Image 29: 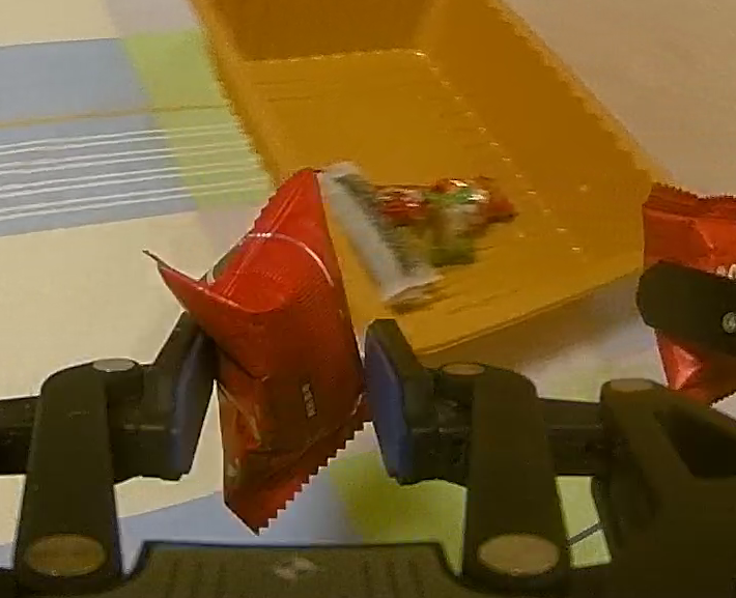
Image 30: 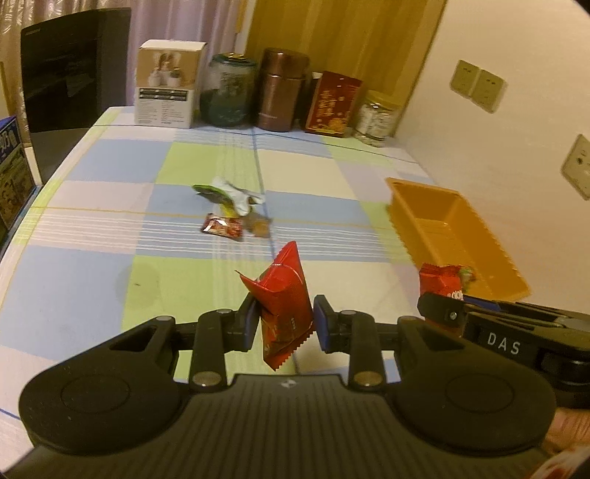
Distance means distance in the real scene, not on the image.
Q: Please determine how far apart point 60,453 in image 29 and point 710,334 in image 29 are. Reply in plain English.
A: It's about 16.2 cm.
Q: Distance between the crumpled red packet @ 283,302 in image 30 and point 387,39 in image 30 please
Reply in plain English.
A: About 76.3 cm apart.
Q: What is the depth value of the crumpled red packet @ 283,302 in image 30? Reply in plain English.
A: It's 13.7 cm away.
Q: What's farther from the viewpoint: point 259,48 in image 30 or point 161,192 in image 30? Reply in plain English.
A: Point 259,48 in image 30 is further away.
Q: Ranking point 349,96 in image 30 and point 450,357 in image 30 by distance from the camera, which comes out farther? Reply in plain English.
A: Looks like point 349,96 in image 30.
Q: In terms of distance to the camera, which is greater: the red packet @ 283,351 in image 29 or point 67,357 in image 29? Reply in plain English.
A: Point 67,357 in image 29 is more distant.
